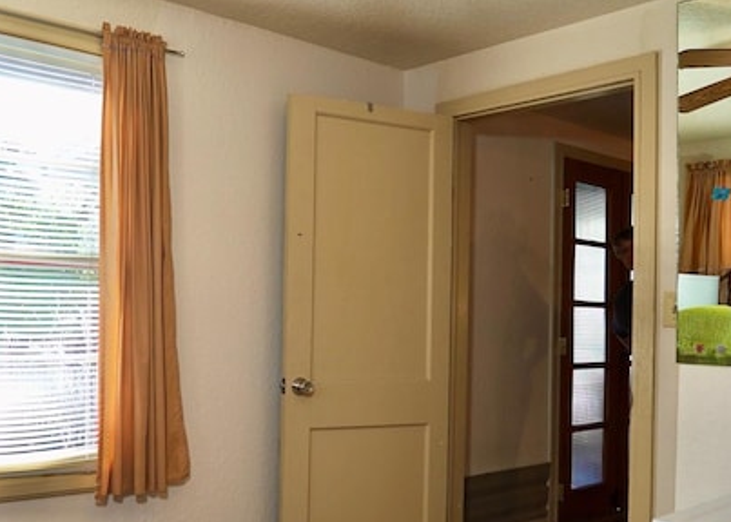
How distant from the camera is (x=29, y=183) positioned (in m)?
2.69

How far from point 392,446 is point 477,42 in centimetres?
182

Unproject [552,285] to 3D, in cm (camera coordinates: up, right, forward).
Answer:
(-15, 111, 481)

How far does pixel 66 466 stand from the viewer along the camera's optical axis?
2.71 metres

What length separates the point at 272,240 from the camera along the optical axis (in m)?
3.41

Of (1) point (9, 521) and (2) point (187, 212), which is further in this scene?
(2) point (187, 212)

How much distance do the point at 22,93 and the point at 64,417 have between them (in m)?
1.13

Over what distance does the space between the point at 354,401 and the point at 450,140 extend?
1.28 m

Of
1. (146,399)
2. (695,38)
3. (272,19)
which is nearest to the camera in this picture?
(695,38)

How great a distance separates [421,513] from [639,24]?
2.22m

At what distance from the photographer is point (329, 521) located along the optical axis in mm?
3295

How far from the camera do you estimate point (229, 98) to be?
3300 mm

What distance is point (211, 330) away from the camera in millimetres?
3180

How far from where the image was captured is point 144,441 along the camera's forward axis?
281 cm

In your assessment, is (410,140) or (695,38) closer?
(695,38)

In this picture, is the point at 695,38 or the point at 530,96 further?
the point at 530,96

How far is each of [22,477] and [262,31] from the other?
203cm

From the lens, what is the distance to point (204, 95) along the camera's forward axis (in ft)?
10.6

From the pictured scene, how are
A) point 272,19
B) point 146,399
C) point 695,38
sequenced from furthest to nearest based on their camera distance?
1. point 272,19
2. point 146,399
3. point 695,38

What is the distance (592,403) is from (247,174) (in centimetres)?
287

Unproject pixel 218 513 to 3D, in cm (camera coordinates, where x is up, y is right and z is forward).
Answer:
(-103, -60, 316)

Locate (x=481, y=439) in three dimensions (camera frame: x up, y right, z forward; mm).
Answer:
(-973, 629, 4306)

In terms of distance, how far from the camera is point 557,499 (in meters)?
4.76
